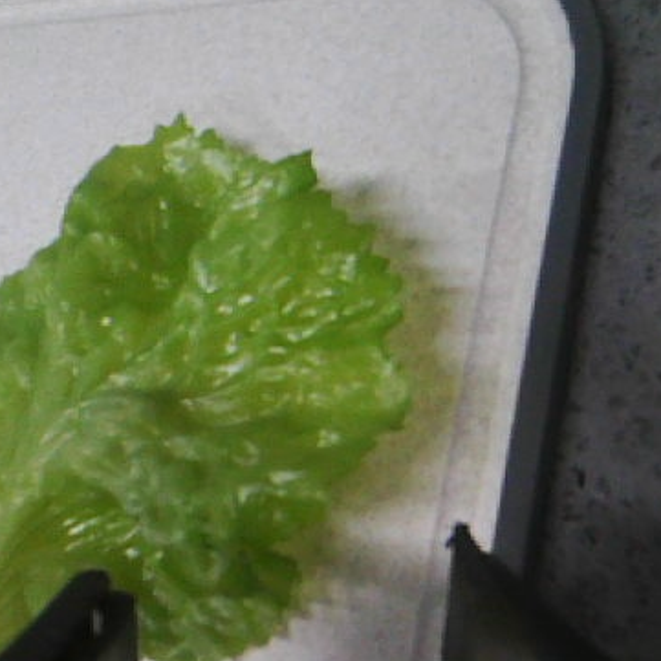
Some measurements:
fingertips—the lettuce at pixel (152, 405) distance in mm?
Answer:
58
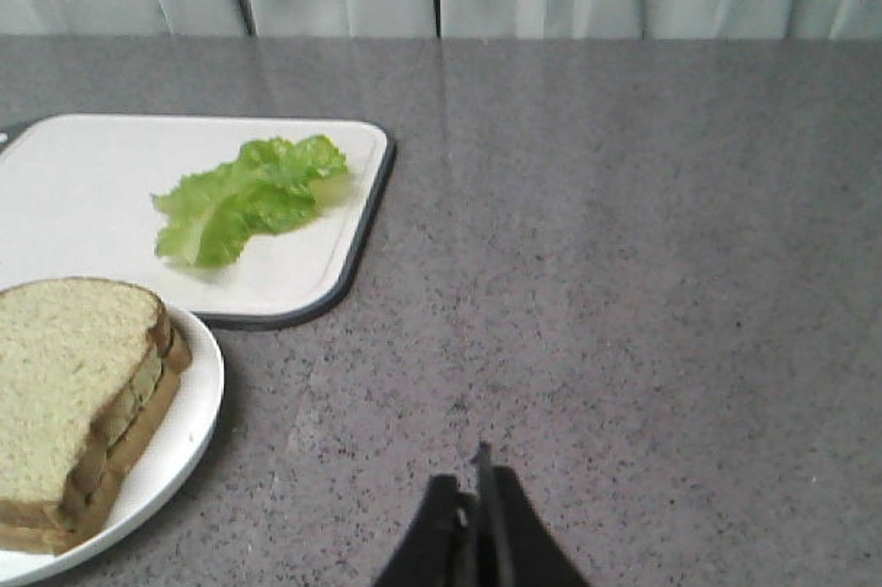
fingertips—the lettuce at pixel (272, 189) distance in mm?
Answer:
404
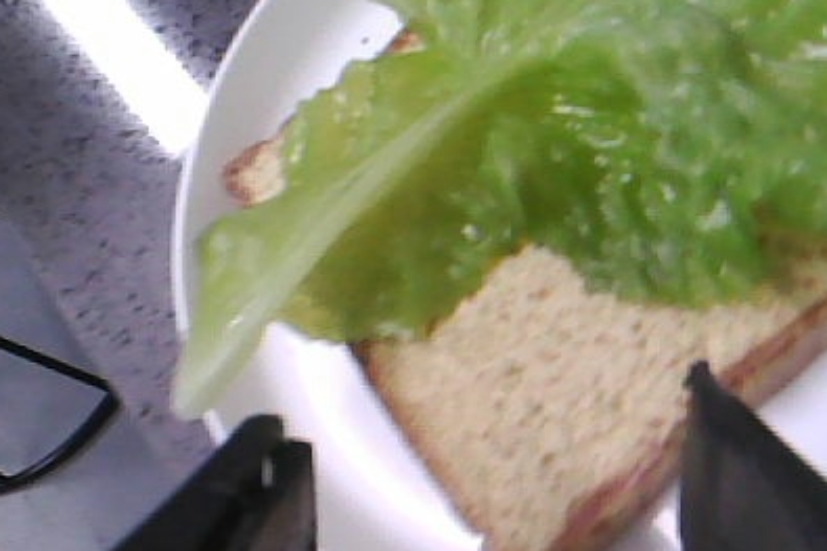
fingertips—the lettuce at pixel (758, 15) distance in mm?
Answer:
102
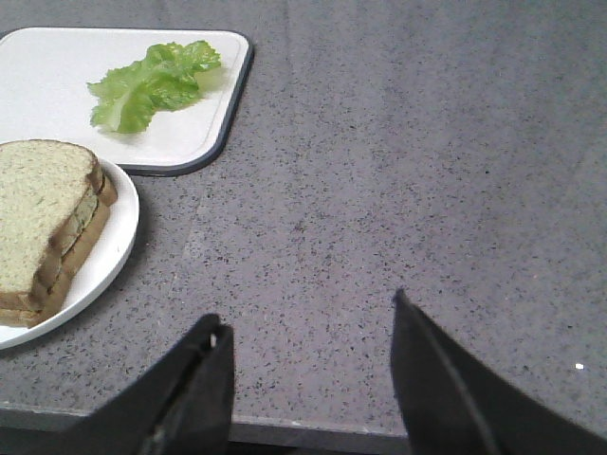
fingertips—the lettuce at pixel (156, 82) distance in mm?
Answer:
407
